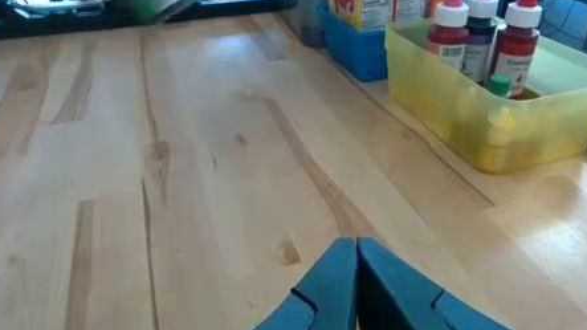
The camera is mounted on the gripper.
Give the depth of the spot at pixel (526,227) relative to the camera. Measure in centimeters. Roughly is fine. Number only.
28
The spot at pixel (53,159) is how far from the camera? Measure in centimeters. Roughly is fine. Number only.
36
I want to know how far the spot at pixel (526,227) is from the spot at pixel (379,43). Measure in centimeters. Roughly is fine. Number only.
25
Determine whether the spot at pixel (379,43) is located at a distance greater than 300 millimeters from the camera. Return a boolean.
true
